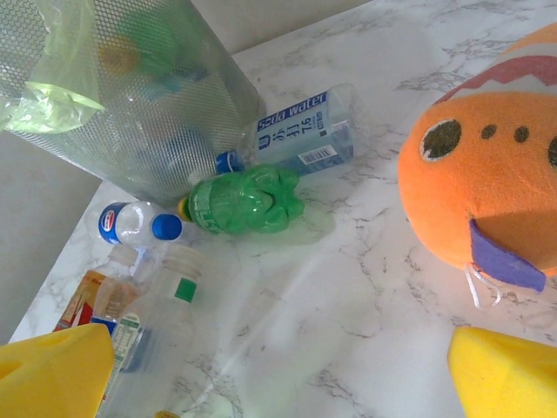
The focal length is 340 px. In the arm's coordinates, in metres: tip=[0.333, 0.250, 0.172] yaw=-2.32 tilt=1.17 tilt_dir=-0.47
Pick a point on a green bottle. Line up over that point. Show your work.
Green bottle: pixel (256, 200)
Spot straight below the gripper: (428, 412)
Gap right in the picture ~ -0.086 m
Gap up in the picture ~ 0.154 m
Picture right, in the arm's axes = (cos(yaw), sin(yaw)) = (cos(-2.32), sin(-2.32)) = (-0.681, -0.732)
Picture up, in the arm's axes = (-sin(yaw), cos(yaw)) = (0.732, -0.681)
Move = gap right * picture right + gap up * picture up = -0.086 * (-0.681, -0.732) + 0.154 * (0.732, -0.681) = (0.171, -0.042) m
Goal = tip + move = (0.333, 0.250) + (0.171, -0.042) = (0.504, 0.208) m
Distance to move = sqrt(0.171**2 + (-0.042)**2) = 0.176 m
Lined up already (within 0.02 m)? 0.176 >= 0.02, so no
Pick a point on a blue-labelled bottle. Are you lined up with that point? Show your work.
Blue-labelled bottle: pixel (310, 137)
Spot straight below the gripper: (428, 412)
Gap right in the picture ~ -0.032 m
Gap up in the picture ~ 0.201 m
Picture right, in the arm's axes = (cos(yaw), sin(yaw)) = (cos(-2.32), sin(-2.32)) = (-0.681, -0.732)
Picture up, in the arm's axes = (-sin(yaw), cos(yaw)) = (0.732, -0.681)
Move = gap right * picture right + gap up * picture up = -0.032 * (-0.681, -0.732) + 0.201 * (0.732, -0.681) = (0.169, -0.113) m
Goal = tip + move = (0.333, 0.250) + (0.169, -0.113) = (0.502, 0.137) m
Distance to move = sqrt(0.169**2 + (-0.113)**2) = 0.203 m
Lined up (within 0.02 m)? 0.203 >= 0.02, so no
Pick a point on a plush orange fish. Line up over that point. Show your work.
Plush orange fish: pixel (479, 160)
Spot straight below the gripper: (428, 412)
Gap right in the picture ~ 0.068 m
Gap up in the picture ~ 0.085 m
Picture right, in the arm's axes = (cos(yaw), sin(yaw)) = (cos(-2.32), sin(-2.32)) = (-0.681, -0.732)
Picture up, in the arm's axes = (-sin(yaw), cos(yaw)) = (0.732, -0.681)
Move = gap right * picture right + gap up * picture up = 0.068 * (-0.681, -0.732) + 0.085 * (0.732, -0.681) = (0.016, -0.108) m
Goal = tip + move = (0.333, 0.250) + (0.016, -0.108) = (0.349, 0.142) m
Distance to move = sqrt(0.016**2 + (-0.108)**2) = 0.109 m
Lined up already (within 0.02 m)? 0.109 >= 0.02, so no
